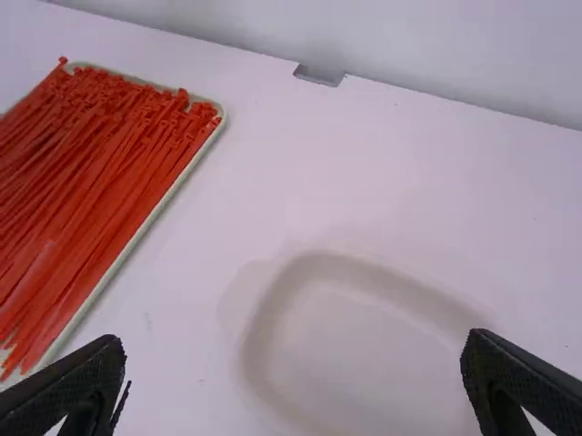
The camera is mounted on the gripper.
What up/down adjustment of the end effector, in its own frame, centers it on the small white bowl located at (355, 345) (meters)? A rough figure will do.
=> down 0.14
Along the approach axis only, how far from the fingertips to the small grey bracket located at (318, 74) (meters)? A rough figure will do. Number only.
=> 0.45
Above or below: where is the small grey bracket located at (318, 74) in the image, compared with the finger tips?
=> Above
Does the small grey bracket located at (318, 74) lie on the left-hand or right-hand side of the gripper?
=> right
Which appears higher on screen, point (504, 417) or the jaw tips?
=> The jaw tips
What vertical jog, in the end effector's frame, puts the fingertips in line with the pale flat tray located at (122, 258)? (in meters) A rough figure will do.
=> down 0.10
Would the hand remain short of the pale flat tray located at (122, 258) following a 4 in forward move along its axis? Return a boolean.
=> True
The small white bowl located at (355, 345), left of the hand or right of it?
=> right
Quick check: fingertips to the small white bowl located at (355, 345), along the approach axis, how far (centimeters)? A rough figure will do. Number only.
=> 15
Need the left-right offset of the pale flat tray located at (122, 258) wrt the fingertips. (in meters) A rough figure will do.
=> left 0.16
